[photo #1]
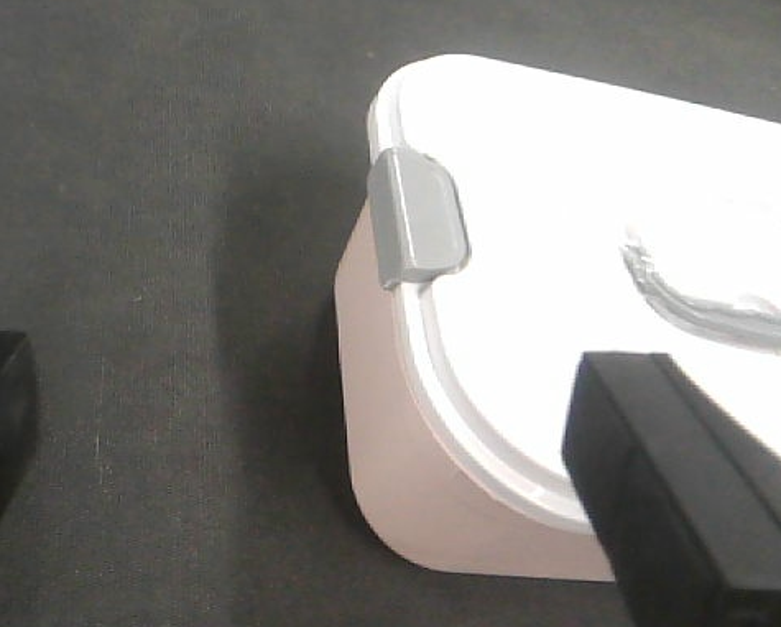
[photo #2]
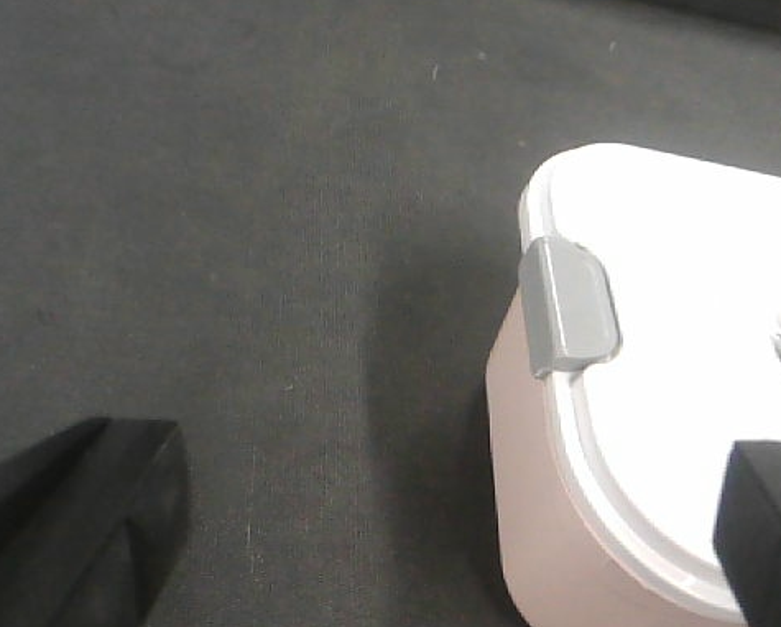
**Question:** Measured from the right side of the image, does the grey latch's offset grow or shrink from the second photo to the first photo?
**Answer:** grow

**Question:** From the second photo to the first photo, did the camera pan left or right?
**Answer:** right

